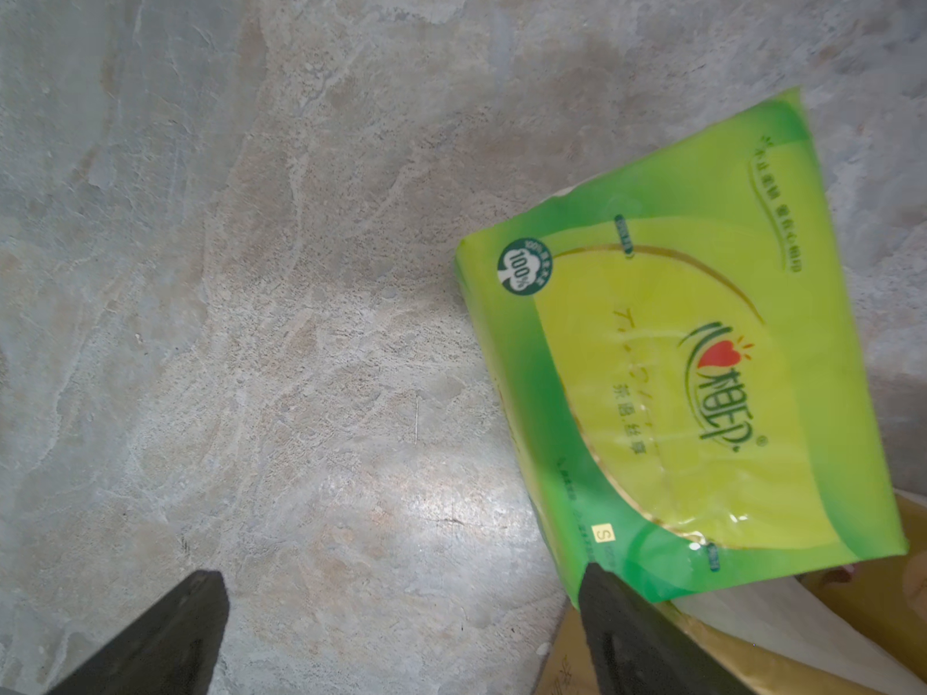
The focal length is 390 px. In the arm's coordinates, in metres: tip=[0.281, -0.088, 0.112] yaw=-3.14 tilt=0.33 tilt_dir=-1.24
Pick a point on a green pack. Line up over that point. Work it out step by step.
Green pack: pixel (657, 300)
Spot straight below the gripper: (428, 436)
Error right in the picture ≈ 0.068 m
Error up in the picture ≈ 0.064 m
Picture right, in the arm's axes = (cos(yaw), sin(yaw)) = (cos(-3.14), sin(-3.14)) = (-1.000, -0.002)
Picture up, in the arm's axes = (-sin(yaw), cos(yaw)) = (0.002, -1.000)
Move = error right · picture right + error up · picture up = 0.068 · (-1.000, -0.002) + 0.064 · (0.002, -1.000) = (-0.068, -0.064) m
Goal = tip + move = (0.281, -0.088) + (-0.068, -0.064) = (0.213, -0.152) m
Distance to move = √((-0.068)² + (-0.064)²) = 0.093 m
Already lined up (within 0.02 m)? 0.093 ≥ 0.02, so no
